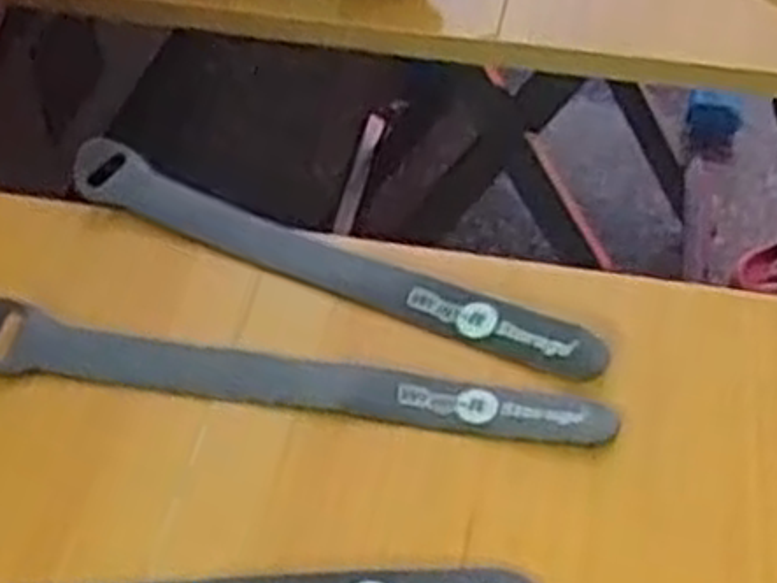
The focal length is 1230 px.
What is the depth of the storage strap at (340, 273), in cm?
40.8
